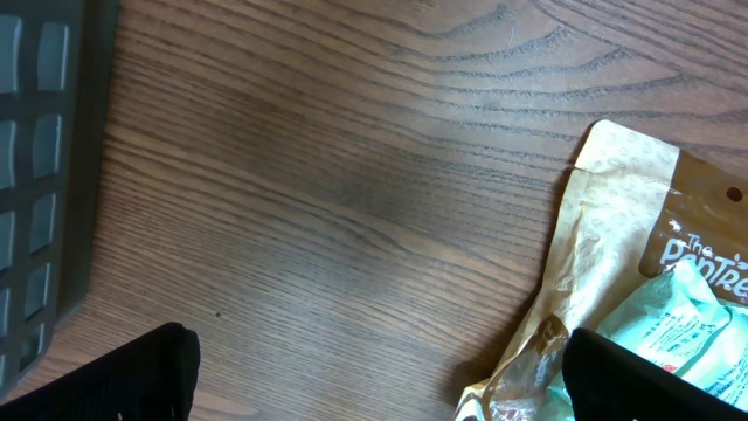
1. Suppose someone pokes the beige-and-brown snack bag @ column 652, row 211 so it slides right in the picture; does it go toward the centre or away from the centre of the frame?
Away from the centre
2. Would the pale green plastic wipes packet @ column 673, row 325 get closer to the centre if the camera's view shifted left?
No
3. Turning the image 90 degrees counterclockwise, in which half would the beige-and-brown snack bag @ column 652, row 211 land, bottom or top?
Top
